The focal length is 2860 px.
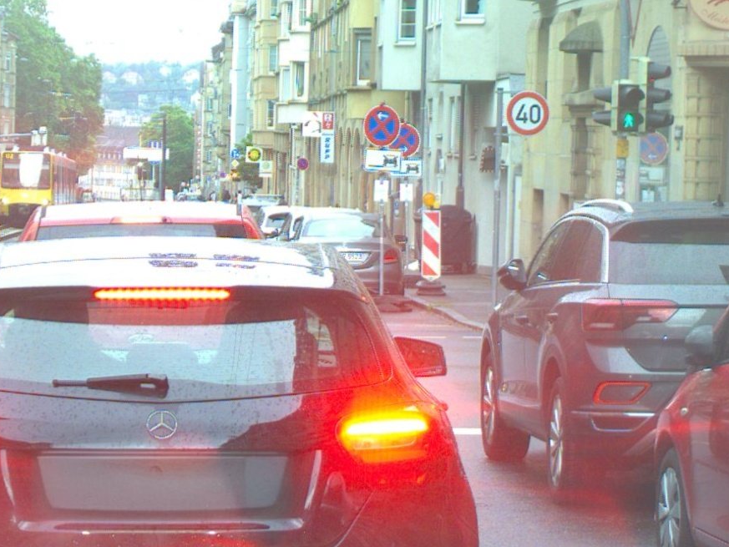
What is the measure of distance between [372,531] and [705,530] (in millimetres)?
4251

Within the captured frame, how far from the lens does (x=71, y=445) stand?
7.58 meters

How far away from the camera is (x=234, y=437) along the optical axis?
298 inches

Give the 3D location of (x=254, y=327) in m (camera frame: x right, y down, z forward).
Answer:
(-0.30, 0.14, 7.68)

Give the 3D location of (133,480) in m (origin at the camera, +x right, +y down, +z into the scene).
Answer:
(-0.61, 0.54, 7.53)

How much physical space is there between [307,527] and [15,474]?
80 centimetres

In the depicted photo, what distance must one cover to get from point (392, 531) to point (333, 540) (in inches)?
6.9

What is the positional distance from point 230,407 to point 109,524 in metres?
0.45

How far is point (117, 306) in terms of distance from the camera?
7.70 m

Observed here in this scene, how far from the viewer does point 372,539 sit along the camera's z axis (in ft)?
25.0

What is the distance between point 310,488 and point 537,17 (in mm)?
49770

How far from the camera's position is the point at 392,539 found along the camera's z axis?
25.0 feet

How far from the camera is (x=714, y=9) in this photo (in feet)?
118

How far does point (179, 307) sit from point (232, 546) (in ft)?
2.22

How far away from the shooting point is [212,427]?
24.8 feet

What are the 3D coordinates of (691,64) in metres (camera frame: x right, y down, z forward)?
(4.23, -2.68, 37.33)

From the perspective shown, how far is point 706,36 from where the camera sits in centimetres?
3672

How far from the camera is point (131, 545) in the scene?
7.53 m
